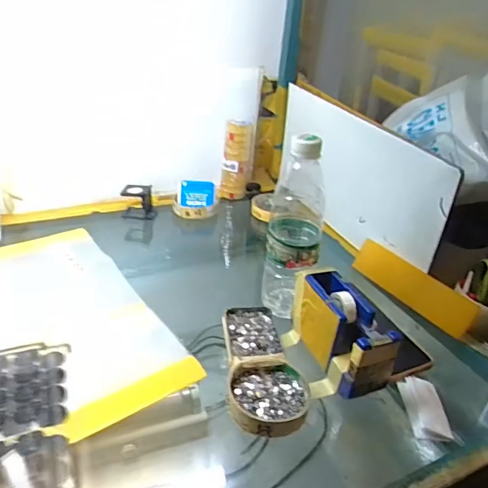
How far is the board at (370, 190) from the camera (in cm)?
70.3
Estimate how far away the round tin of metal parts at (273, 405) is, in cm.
43.0
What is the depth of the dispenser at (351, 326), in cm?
47.8
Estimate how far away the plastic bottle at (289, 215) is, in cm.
51.6
